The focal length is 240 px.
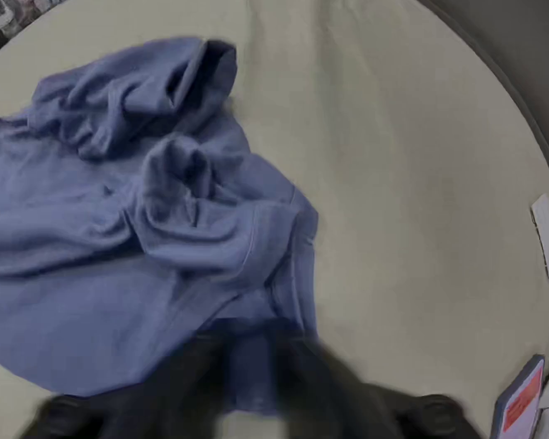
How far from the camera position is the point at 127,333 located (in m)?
0.077

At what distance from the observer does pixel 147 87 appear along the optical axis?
9.3 centimetres

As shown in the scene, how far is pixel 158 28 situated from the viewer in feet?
0.623

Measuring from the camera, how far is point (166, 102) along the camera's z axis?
0.306 feet

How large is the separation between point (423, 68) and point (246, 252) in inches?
10.34

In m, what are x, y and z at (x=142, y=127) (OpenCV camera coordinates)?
(-0.066, -0.048, 0.103)

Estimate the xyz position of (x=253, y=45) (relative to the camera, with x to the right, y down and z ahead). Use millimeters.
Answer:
(-15, -155, 174)

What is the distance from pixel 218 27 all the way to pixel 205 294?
0.822ft

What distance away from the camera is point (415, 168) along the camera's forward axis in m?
0.145

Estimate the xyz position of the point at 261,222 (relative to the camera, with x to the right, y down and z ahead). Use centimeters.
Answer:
(-0.5, 0.1, 8.7)

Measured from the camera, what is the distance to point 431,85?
177 mm

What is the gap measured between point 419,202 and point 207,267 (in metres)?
0.136

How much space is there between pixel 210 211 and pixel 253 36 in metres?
0.191

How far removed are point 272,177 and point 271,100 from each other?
0.086m

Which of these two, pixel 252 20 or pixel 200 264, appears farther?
pixel 252 20

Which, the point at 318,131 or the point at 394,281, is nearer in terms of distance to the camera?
the point at 394,281

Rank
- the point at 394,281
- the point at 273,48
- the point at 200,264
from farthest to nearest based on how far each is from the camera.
the point at 273,48, the point at 394,281, the point at 200,264

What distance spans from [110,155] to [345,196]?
13.4cm

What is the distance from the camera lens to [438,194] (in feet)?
0.462

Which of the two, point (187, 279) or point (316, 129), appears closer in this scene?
point (187, 279)

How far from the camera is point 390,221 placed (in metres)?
0.134

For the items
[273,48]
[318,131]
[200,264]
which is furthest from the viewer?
[273,48]

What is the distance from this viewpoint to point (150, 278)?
8.7 centimetres
